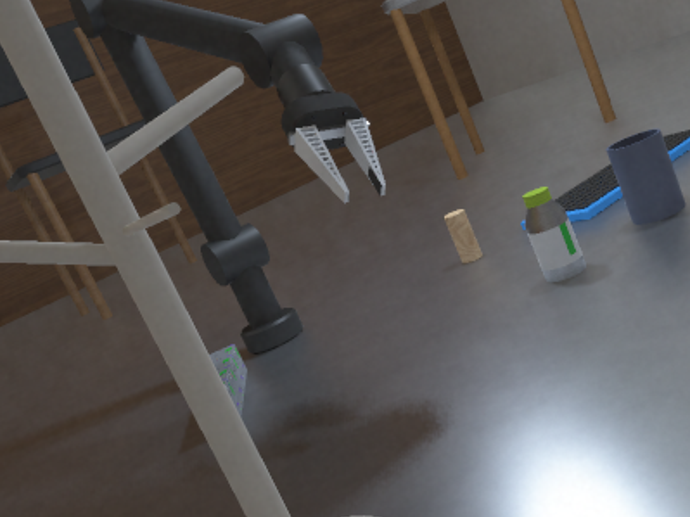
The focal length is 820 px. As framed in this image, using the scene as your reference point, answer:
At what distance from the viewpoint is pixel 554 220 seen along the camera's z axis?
890 mm

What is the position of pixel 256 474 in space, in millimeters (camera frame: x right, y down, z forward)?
(-51, 127, 489)

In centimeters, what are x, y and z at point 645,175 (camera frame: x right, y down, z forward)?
(35.7, -9.9, 95.2)

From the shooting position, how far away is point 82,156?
1.489ft

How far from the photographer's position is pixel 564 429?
1.882 feet

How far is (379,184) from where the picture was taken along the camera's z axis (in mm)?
810

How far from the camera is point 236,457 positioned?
48.4 cm

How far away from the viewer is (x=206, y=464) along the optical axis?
840 millimetres

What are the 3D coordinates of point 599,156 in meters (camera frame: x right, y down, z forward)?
(0.483, -0.194, 1.530)

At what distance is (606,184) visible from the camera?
119.5 centimetres

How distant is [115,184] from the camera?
462 millimetres

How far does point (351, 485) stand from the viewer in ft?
2.111
